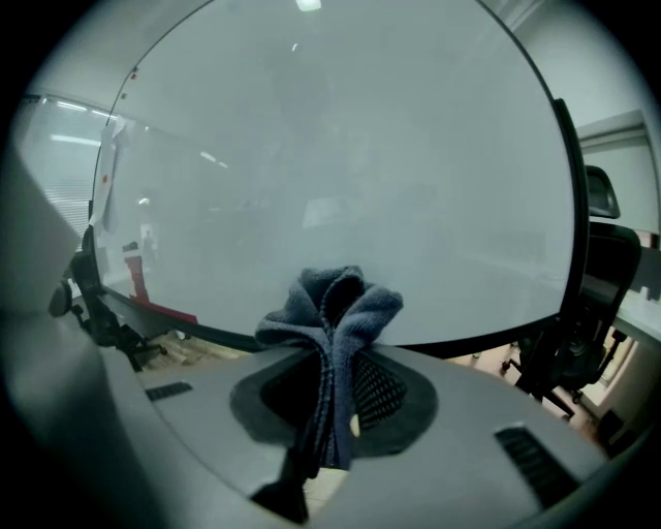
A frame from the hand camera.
foreground pick, pixel x=217, y=390 vs pixel x=291, y=317 - Pixel x=217, y=390
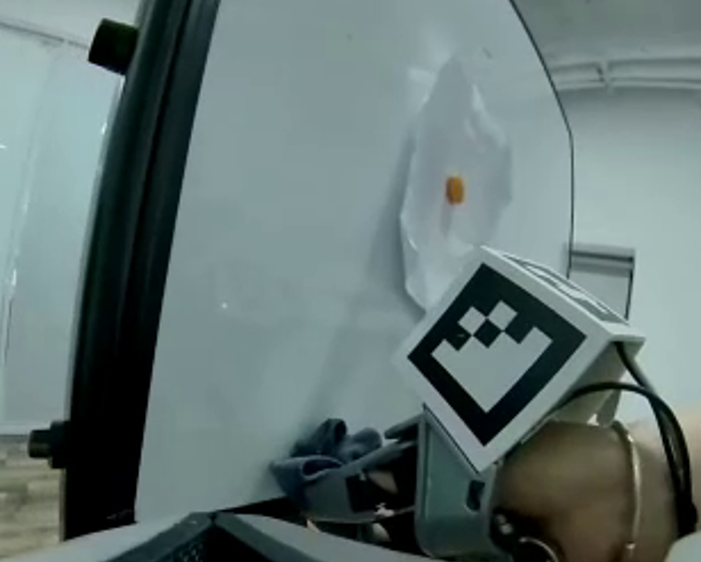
foreground pick, pixel x=433, y=249 vs the cloth near x=335, y=449 - The cloth near x=335, y=449
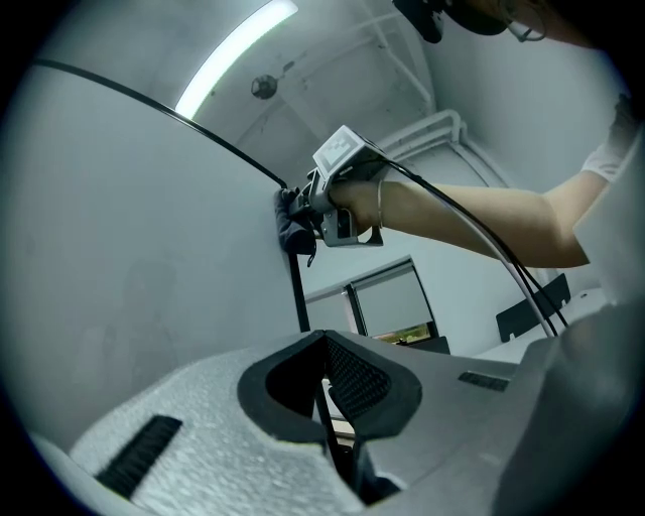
foreground pick, pixel x=256, y=261 vs the cloth near x=295, y=224 - Pixel x=256, y=261
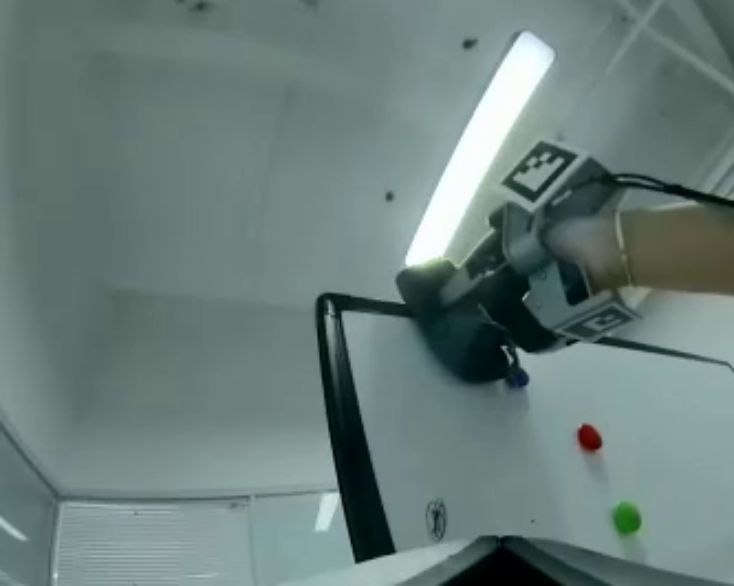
foreground pick, pixel x=296, y=424 vs the cloth near x=448, y=320 - The cloth near x=448, y=320
